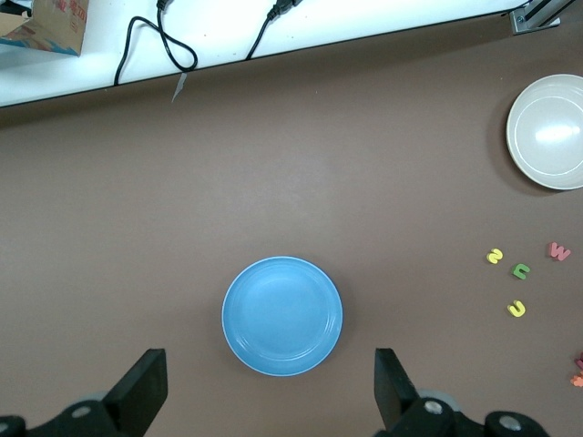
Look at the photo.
Prompt: How far is it from the spot at <228, 266> over to the blue plate at pixel <283, 315>?
Response: Looks like 12.6cm.

Prompt: Give the depth of the blue plate at pixel <283, 315> relative to the camera.
Response: Close to 59.8cm.

Prompt: What's the depth of the spot at <438, 22> in this frame?
Response: Around 61.6cm.

Prompt: Estimate the distance from the camera to the spot at <228, 266>.
Response: Depth: 60.3cm.

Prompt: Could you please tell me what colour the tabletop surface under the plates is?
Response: Greyish brown

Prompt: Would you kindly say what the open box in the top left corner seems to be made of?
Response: It seems to be made of cardboard.

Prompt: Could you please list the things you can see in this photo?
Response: Two plates, small letters, cables, a box, gripper fingers

